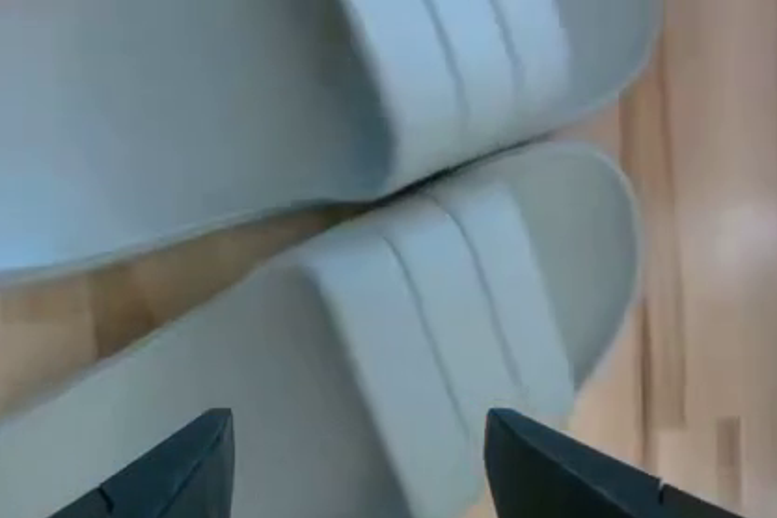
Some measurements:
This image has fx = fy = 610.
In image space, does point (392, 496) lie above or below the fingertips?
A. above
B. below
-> B. below
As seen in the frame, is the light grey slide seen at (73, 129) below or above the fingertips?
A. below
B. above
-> B. above
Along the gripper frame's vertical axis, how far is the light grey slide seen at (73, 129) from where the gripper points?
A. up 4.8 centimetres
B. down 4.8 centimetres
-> A. up 4.8 centimetres
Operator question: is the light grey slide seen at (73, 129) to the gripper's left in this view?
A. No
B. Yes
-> B. Yes
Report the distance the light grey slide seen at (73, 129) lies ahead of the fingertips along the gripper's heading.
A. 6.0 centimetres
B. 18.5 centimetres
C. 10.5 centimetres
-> C. 10.5 centimetres
